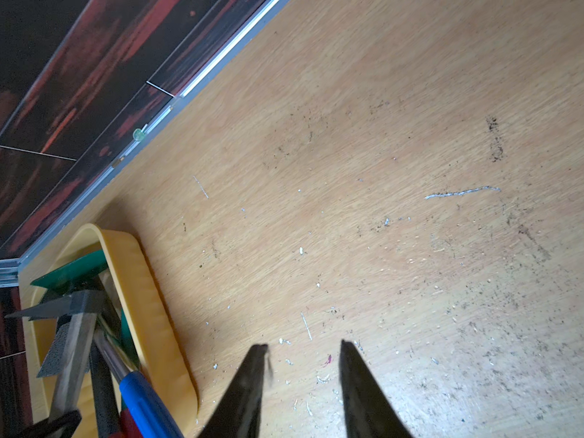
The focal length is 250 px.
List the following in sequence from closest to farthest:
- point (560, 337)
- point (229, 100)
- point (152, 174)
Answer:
point (560, 337) → point (229, 100) → point (152, 174)

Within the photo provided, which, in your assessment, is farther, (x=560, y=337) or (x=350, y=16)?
(x=350, y=16)

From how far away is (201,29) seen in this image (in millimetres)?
388

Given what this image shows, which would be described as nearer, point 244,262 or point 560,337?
point 560,337

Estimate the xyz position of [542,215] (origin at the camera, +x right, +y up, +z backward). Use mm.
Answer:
(232, 3, -222)

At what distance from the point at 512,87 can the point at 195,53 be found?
0.444 metres

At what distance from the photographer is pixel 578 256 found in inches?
8.26

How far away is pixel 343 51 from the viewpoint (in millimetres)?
316

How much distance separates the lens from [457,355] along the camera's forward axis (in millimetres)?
241

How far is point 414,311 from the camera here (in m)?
0.258

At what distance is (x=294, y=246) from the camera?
1.053ft

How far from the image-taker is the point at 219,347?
0.359m

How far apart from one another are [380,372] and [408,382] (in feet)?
0.092

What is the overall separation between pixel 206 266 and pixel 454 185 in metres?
0.344

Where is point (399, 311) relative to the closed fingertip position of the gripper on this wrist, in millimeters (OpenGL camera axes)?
(115, -43, -169)

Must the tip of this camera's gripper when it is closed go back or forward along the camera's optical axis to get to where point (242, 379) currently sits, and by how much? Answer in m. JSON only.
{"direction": "back", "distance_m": 0.020}

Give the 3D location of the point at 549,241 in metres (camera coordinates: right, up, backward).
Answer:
(0.234, -0.019, -0.219)

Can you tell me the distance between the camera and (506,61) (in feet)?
0.797

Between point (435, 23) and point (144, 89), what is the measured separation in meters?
0.448

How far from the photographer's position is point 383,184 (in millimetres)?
281

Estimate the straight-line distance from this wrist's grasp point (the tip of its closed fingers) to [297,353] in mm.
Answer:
238

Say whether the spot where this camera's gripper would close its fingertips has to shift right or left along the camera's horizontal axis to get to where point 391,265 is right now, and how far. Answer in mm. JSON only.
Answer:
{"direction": "right", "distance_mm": 109}

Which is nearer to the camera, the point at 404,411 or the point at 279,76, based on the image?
the point at 404,411

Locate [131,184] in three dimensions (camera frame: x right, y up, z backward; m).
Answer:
(-0.309, 0.061, -0.476)

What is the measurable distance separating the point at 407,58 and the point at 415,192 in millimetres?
148

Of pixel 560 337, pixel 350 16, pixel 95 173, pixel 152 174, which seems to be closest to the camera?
pixel 560 337

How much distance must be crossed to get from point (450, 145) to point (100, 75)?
493 millimetres
